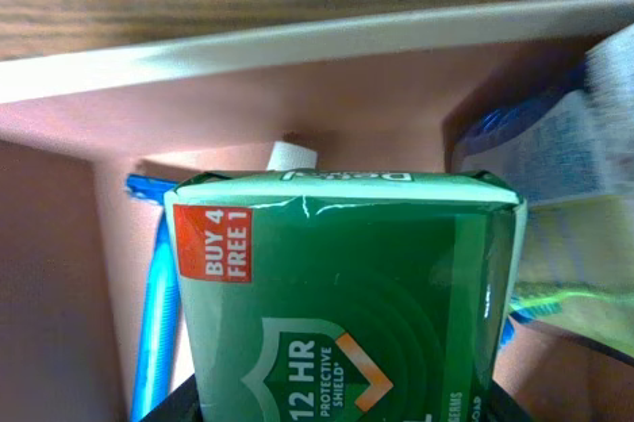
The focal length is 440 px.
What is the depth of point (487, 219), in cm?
6.1
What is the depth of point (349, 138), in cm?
16.7
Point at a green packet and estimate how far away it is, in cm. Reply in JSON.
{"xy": [348, 268], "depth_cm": 6.2}
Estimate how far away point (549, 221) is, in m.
0.101
